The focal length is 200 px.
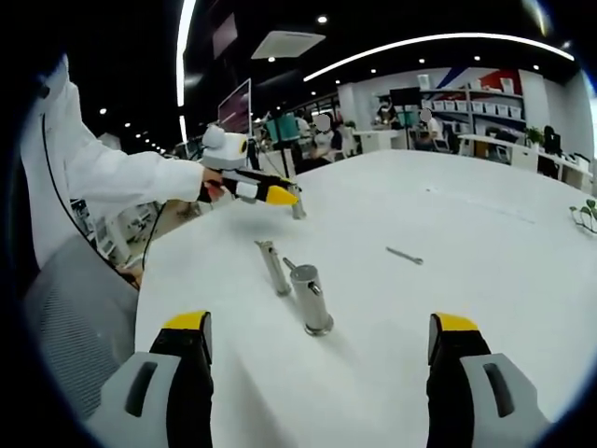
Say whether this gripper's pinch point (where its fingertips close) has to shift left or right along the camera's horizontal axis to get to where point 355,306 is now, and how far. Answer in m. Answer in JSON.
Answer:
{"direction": "right", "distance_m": 0.036}

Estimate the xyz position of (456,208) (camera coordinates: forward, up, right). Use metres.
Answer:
(0.290, 0.034, 0.263)

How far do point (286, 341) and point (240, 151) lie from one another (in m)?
0.291

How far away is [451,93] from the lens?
135.66 inches

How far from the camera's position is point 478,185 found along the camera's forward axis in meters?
0.367

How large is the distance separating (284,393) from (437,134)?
16.946ft

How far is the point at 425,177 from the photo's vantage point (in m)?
0.467

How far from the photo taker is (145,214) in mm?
3223

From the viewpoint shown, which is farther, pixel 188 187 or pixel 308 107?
pixel 308 107

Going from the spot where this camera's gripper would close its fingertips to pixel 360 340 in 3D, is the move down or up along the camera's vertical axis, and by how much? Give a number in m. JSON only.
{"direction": "down", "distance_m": 0.030}

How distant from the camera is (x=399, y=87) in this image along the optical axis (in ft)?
14.670

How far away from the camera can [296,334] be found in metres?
0.155

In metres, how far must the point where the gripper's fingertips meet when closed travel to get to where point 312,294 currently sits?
0.017

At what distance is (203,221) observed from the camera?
48.0 centimetres

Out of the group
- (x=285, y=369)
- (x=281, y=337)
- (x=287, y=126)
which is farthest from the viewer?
(x=287, y=126)

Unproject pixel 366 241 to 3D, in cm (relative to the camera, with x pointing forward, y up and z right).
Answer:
(26.4, -1.9, 7.3)

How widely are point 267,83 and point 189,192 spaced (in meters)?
1.883

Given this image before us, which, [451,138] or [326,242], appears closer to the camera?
[326,242]

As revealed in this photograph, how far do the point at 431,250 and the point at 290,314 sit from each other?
18.2cm

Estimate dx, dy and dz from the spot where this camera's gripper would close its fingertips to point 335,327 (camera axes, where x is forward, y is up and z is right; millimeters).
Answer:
(30, -25, 16)

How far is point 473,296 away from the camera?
0.448 feet

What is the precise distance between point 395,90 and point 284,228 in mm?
4369

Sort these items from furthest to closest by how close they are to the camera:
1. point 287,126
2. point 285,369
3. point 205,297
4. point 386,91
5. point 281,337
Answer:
point 386,91, point 287,126, point 205,297, point 281,337, point 285,369

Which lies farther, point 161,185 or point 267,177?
point 267,177

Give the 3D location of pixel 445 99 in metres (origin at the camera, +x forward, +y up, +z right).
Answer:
(3.694, 3.586, 3.715)

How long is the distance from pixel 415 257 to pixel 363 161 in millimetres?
627

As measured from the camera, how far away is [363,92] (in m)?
5.006
